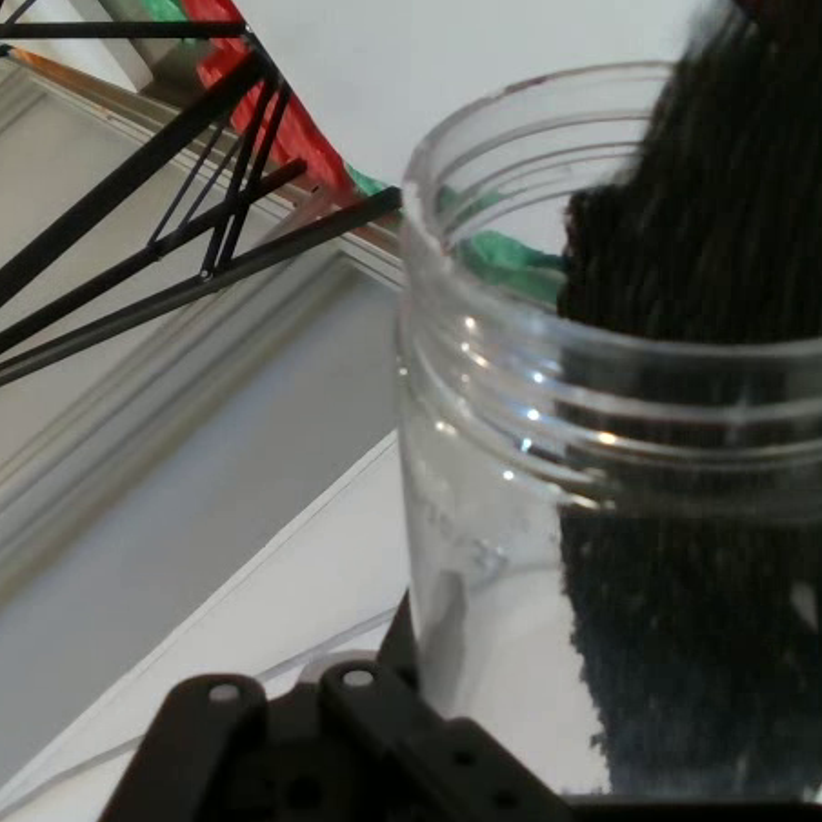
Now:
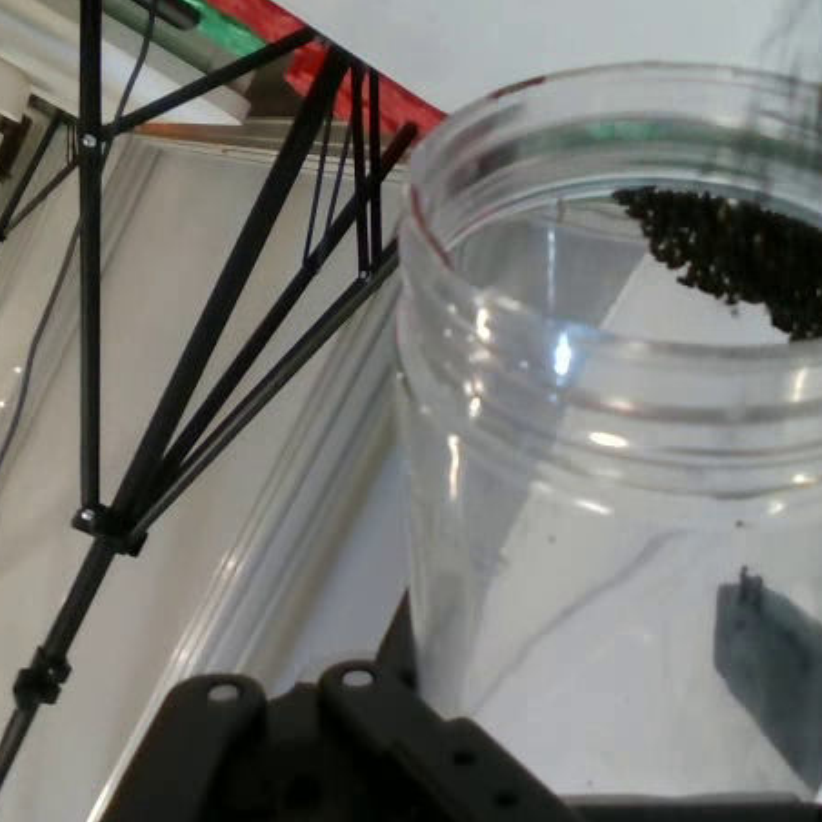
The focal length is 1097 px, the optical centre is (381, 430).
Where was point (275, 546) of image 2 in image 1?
[6, 513]
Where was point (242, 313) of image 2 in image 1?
[62, 270]
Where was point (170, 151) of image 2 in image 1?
[53, 97]
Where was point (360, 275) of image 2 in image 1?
[201, 274]
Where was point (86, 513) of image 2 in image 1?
out of view
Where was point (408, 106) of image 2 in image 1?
[306, 143]
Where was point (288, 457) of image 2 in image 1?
[56, 429]
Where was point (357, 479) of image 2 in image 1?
[118, 476]
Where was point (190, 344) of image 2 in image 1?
out of view
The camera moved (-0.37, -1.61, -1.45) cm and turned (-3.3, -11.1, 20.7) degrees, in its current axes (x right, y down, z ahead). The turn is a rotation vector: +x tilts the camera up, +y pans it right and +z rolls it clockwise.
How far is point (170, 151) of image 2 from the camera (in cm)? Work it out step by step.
Same point in image 1: (53, 97)
Lens distortion: small
With the camera's turn undone = (53, 97) rotated by (3.3, 11.1, -20.7) degrees = (164, 142)
Shift in y = 142 − 151 = -9 px, too small to triangulate
Depth ≈ 252.3 cm
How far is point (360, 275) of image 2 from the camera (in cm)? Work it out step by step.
Same point in image 1: (201, 274)
Lens distortion: small
With the camera's turn undone = (201, 274) rotated by (3.3, 11.1, -20.7) degrees = (356, 249)
Shift in y = 249 − 275 = -26 px
Pixels from centre = 249 − 430 = -181 px
Depth = (focal length × move down − pixels from centre × move ahead) ÷ shift = (1097 × (-1.61) − (-181) × (-1.45)) ÷ (-26) = (-1766.17 − 262.45) ÷ (-26) = -2028.62 ÷ (-26) = 78.0 cm
